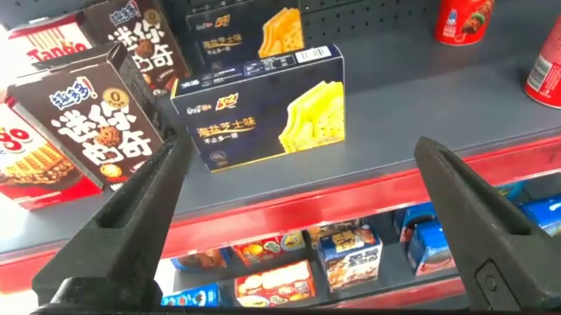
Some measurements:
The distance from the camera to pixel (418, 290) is 0.590 meters.
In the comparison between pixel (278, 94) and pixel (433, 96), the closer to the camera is pixel (278, 94).
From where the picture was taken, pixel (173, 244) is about 0.308 meters away.
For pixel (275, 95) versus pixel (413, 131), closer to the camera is pixel (275, 95).
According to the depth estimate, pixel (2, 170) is 0.304 meters from the camera.
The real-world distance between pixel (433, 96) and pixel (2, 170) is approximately 0.501 meters.
